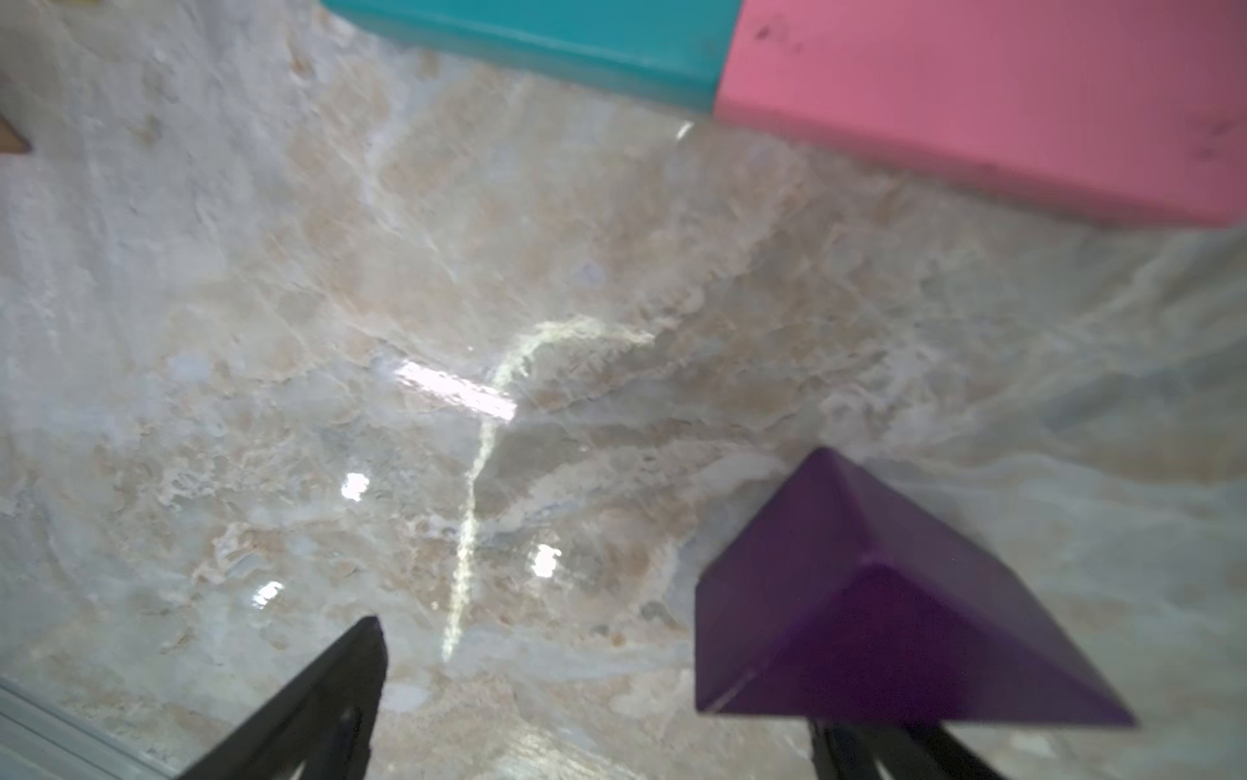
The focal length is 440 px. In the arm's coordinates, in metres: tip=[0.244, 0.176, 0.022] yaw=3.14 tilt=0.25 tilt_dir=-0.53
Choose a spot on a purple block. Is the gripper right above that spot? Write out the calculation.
Purple block: at (864, 619)
Spot straight below the gripper: (611, 589)
Gap right in the picture ≈ 0.041 m
Gap up in the picture ≈ 0.032 m (as if seen from straight overhead; perspective puts the point's pixel below the landing spot)
Picture right, in the arm's axes = (cos(yaw), sin(yaw)) = (cos(3.14), sin(3.14)) = (-1.000, 0.002)
Picture up, in the arm's axes = (-sin(yaw), cos(yaw)) = (-0.002, -1.000)
Move = gap right × picture right + gap up × picture up = 0.041 × (-1.000, 0.002) + 0.032 × (-0.002, -1.000) = (-0.041, -0.032) m
New position = tip + move = (0.244, 0.176) + (-0.041, -0.032) = (0.203, 0.144) m
Distance to move = √((-0.041)² + (-0.032)²) = 0.052 m
Lined up (within 0.02 m)? 0.052 ≥ 0.02, so no
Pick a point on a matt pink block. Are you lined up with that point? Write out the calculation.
Matt pink block: at (1067, 104)
Spot straight below the gripper: (611, 589)
Gap right in the picture ≈ 0.055 m
Gap up in the picture ≈ 0.092 m
Picture right, in the arm's axes = (cos(yaw), sin(yaw)) = (cos(3.14), sin(3.14)) = (-1.000, 0.002)
Picture up, in the arm's axes = (-sin(yaw), cos(yaw)) = (-0.002, -1.000)
Move = gap right × picture right + gap up × picture up = 0.055 × (-1.000, 0.002) + 0.092 × (-0.002, -1.000) = (-0.055, -0.092) m
New position = tip + move = (0.244, 0.176) + (-0.055, -0.092) = (0.189, 0.084) m
Distance to move = √((-0.055)² + (-0.092)²) = 0.107 m
Lined up (within 0.02 m)? 0.107 ≥ 0.02, so no
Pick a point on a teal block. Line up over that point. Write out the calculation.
Teal block: at (634, 47)
Spot straight below the gripper: (611, 589)
Gap right in the picture ≈ 0.005 m
Gap up in the picture ≈ 0.100 m
Picture right, in the arm's axes = (cos(yaw), sin(yaw)) = (cos(3.14), sin(3.14)) = (-1.000, 0.002)
Picture up, in the arm's axes = (-sin(yaw), cos(yaw)) = (-0.002, -1.000)
Move = gap right × picture right + gap up × picture up = 0.005 × (-1.000, 0.002) + 0.100 × (-0.002, -1.000) = (-0.005, -0.100) m
New position = tip + move = (0.244, 0.176) + (-0.005, -0.100) = (0.239, 0.076) m
Distance to move = √((-0.005)² + (-0.100)²) = 0.100 m
Already lined up (within 0.02 m)? 0.100 ≥ 0.02, so no
